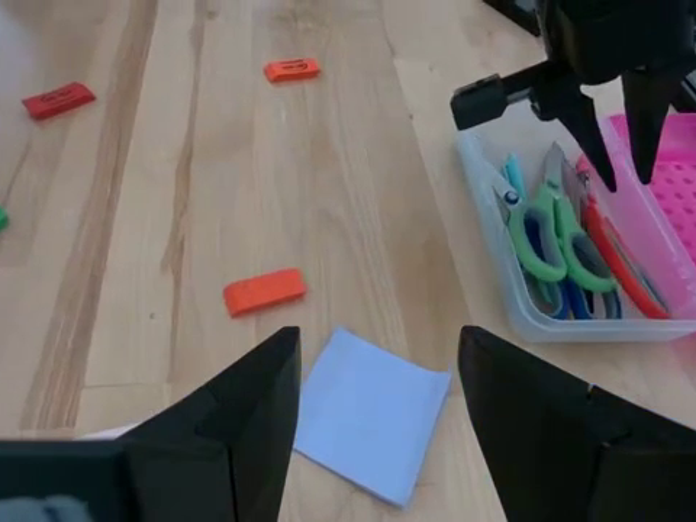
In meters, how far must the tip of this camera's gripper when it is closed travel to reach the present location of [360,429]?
0.163

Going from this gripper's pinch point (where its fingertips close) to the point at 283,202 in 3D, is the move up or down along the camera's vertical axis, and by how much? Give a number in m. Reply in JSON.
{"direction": "up", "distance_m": 0.062}

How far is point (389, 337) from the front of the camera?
0.970 ft

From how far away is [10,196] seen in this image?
1.015 feet

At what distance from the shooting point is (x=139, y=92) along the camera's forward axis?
0.390 m

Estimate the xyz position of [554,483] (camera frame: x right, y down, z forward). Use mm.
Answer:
(30, 33, 69)

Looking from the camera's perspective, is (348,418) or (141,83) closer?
(348,418)

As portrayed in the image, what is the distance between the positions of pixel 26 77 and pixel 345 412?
14.74 inches

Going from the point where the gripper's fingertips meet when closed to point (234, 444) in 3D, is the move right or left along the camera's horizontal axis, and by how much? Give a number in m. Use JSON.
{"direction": "left", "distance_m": 0.022}

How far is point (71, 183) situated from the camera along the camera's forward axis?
1.064 ft

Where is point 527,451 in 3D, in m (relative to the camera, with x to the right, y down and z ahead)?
(0.029, 0.031, 0.076)

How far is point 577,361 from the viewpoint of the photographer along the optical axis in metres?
0.308

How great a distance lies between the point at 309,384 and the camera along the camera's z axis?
0.266 m

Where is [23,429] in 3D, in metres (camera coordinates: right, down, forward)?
(-0.165, 0.086, 0.231)

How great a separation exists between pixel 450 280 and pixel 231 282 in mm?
149

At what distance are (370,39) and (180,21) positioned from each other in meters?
0.192

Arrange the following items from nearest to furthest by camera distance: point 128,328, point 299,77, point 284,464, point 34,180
point 284,464 → point 128,328 → point 34,180 → point 299,77

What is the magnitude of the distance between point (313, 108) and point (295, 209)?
0.120 metres

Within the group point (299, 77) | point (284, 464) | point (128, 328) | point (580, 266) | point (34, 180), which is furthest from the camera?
point (299, 77)

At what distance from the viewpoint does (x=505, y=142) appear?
41.7 cm

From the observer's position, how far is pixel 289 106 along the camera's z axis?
0.409 meters

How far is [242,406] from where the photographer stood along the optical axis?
0.218ft

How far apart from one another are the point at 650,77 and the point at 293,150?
242 millimetres

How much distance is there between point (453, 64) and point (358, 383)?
36.5cm

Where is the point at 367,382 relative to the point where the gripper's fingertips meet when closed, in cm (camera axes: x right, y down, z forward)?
(0.4, 5.1, 16.3)

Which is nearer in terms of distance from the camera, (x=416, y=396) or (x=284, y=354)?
(x=284, y=354)
